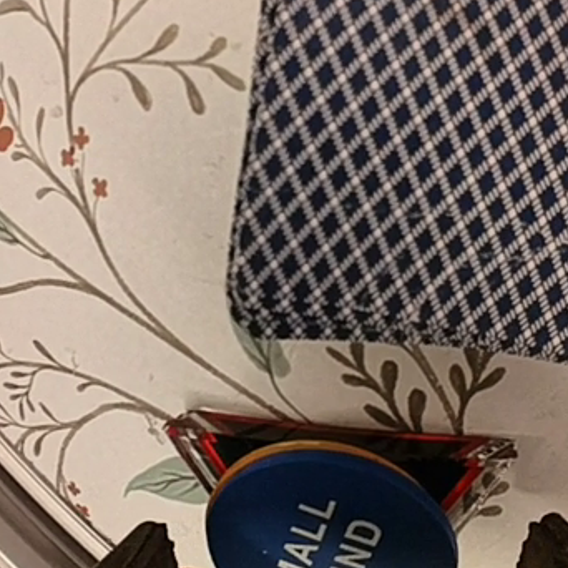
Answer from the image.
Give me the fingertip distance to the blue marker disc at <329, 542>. 0.005 meters
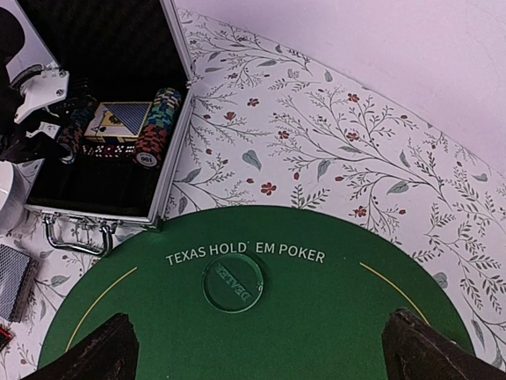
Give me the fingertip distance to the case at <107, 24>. 0.378 meters
